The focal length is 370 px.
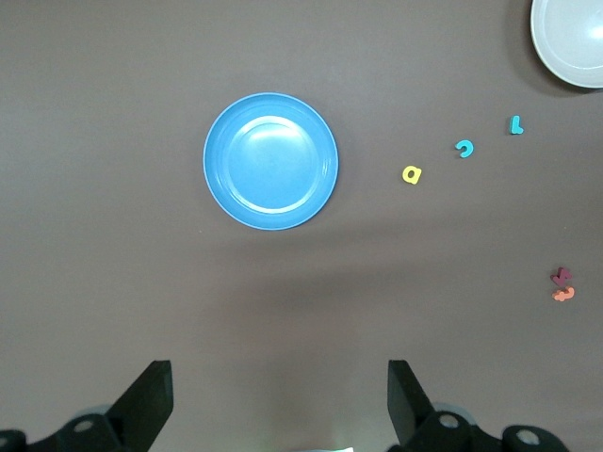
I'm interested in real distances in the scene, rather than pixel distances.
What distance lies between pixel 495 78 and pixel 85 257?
2.265ft

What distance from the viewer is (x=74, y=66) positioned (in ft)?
1.744

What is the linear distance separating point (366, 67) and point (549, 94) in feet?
0.873

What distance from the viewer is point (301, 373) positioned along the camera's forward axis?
0.631 metres

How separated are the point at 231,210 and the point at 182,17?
0.281 m

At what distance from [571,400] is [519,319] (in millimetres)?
184

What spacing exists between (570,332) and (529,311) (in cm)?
8.1

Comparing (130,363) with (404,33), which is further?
(130,363)

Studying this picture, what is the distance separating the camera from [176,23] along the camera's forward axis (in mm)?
514

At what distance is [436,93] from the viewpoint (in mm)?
523

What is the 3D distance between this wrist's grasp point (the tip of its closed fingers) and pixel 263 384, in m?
0.522

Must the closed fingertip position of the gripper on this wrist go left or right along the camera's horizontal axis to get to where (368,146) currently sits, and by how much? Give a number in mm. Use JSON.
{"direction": "right", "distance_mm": 106}

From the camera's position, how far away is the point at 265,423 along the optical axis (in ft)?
2.155

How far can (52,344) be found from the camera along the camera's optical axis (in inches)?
25.09

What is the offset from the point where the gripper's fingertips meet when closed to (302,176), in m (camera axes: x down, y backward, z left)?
(-0.143, -0.384, -0.008)

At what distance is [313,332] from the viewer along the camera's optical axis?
2.011 ft

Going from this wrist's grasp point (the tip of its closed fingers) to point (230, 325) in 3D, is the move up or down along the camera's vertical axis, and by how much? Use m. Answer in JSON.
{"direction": "down", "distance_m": 0.099}

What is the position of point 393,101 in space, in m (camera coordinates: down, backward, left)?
(-0.187, -0.528, -0.129)

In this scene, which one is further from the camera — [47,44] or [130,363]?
[130,363]

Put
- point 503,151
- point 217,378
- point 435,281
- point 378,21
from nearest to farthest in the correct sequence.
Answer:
point 378,21 < point 503,151 < point 435,281 < point 217,378

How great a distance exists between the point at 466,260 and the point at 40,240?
0.693 meters

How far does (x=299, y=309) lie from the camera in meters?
0.605

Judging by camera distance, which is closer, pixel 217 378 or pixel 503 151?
pixel 503 151

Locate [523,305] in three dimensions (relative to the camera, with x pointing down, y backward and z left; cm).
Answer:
(12.3, -58.9, -35.6)

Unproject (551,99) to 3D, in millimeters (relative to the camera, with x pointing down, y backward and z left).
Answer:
(-188, -520, -355)

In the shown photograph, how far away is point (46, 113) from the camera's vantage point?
1.799ft

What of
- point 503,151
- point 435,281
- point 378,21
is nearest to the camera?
point 378,21
